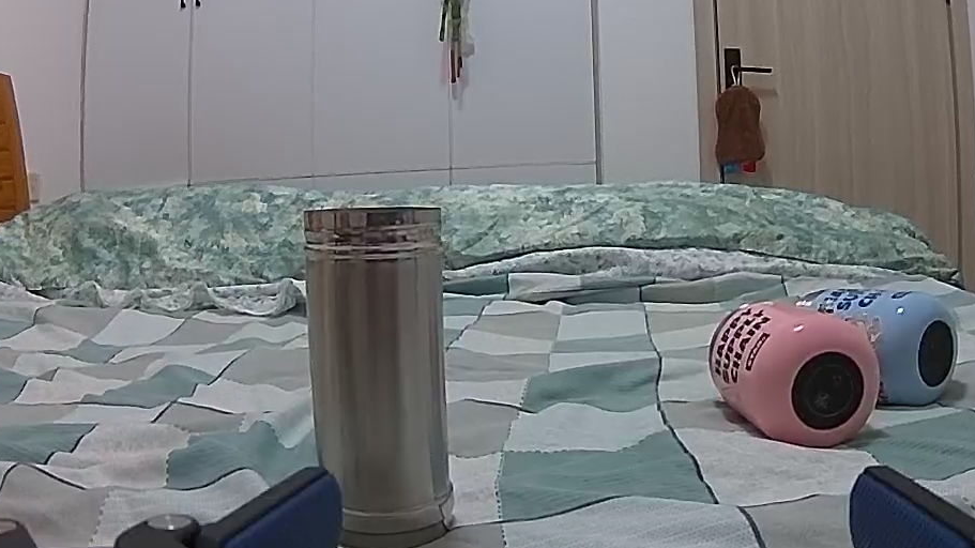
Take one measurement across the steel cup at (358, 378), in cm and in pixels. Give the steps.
Real size ≈ 5.8 cm
Endpoints: (311, 381), (444, 375)
Size in the image = sqrt((444 - 311)^2 + (381 - 375)^2) = 133 px
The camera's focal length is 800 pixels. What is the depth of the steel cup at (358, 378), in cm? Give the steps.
Depth = focal length * real size / size in the image = 800 * 5.8 / 133 = 34.9 cm
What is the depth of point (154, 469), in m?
0.372
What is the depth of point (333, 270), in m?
0.315
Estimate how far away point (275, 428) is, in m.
0.455
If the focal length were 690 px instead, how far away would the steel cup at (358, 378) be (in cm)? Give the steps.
Depth = focal length * real size / size in the image = 690 * 5.8 / 133 = 30.1 cm
